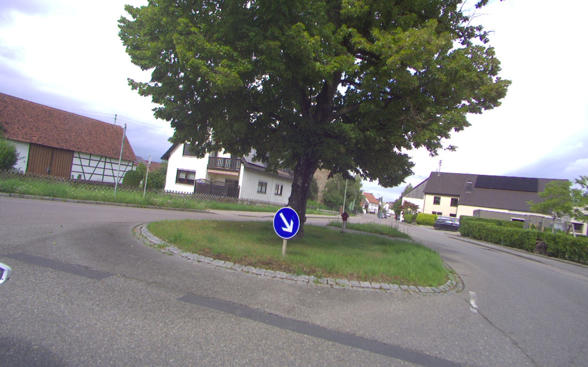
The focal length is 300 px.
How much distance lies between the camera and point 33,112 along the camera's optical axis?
35042 mm

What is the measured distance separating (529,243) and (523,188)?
1218 inches

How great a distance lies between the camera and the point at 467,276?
7726 millimetres

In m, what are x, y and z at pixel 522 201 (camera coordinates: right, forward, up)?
(30.07, 40.09, -1.22)

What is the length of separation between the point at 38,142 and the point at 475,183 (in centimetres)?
5723

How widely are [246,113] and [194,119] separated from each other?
194 cm

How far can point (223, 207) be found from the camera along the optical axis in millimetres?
21479

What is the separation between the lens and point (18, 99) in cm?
3457

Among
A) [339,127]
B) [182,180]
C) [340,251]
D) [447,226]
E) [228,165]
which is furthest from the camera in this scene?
[447,226]

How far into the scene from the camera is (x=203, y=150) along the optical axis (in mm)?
9977

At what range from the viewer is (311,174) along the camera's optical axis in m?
8.36

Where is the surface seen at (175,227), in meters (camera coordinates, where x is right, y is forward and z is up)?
(-3.27, 8.29, -0.96)

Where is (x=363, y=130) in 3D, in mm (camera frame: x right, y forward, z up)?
(1841, 8187, 1594)

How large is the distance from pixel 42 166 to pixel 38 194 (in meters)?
28.7

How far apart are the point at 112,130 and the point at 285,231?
46.6 meters

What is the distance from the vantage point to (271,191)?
34.0 meters

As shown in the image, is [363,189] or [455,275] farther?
[363,189]

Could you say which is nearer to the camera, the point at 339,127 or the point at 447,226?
the point at 339,127

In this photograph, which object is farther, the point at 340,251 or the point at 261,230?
the point at 261,230

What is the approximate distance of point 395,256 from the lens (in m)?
7.46

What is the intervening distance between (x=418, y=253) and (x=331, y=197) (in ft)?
123

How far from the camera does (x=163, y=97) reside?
643 cm

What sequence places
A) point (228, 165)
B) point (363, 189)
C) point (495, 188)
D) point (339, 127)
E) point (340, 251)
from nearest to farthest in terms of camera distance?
1. point (339, 127)
2. point (340, 251)
3. point (228, 165)
4. point (495, 188)
5. point (363, 189)
